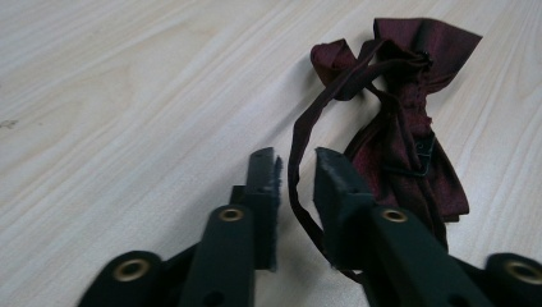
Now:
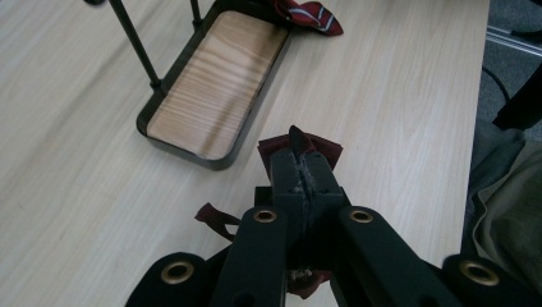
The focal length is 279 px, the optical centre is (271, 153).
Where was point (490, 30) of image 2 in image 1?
out of view
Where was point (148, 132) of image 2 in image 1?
out of view
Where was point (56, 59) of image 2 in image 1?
out of view
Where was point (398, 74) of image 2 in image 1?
out of view
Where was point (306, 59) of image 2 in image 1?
out of view
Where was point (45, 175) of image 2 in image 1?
out of view
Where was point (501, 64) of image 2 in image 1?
out of view
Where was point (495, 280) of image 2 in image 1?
on the gripper
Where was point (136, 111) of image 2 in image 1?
out of view
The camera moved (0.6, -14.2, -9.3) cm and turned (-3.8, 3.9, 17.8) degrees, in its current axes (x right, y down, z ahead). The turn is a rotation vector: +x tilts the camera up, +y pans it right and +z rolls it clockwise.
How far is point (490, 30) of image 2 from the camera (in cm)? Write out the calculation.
Same point in image 1: out of view, so can't triangulate
Depth ≈ 115.3 cm
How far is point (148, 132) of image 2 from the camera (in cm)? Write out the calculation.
Same point in image 1: out of view, so can't triangulate
Depth ≈ 27.8 cm
